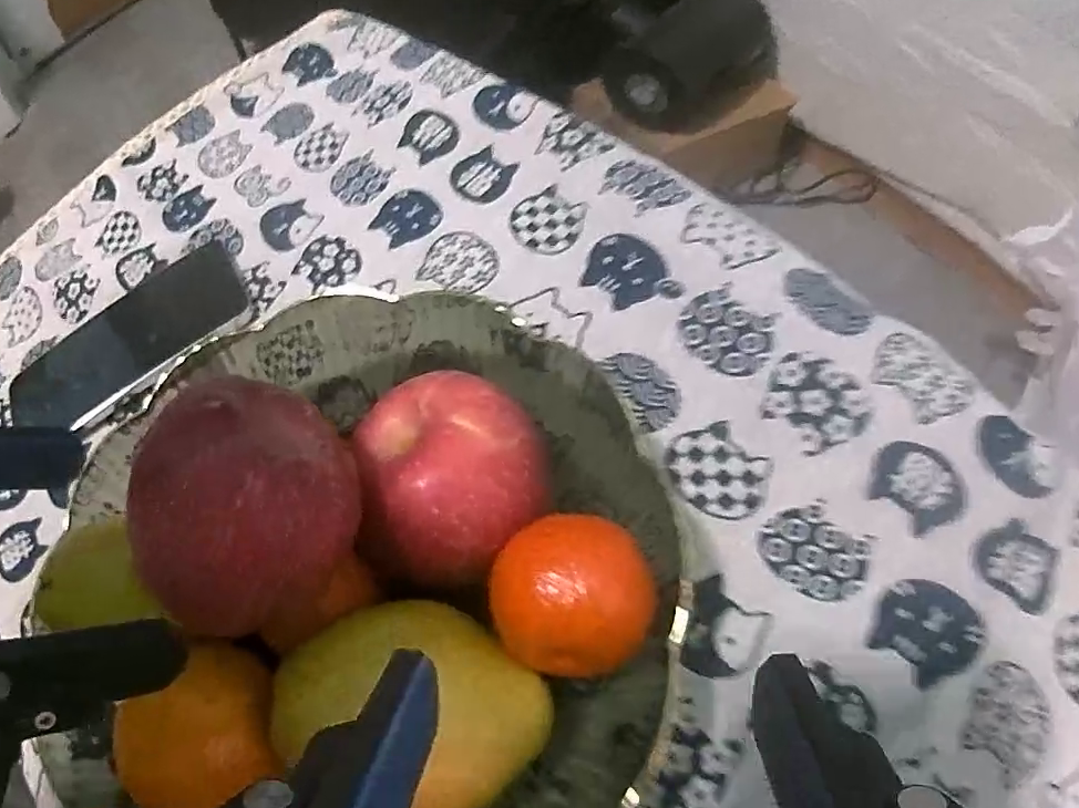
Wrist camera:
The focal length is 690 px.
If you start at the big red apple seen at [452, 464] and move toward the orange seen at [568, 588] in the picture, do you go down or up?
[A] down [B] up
A

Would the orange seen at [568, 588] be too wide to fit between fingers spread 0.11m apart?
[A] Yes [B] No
B

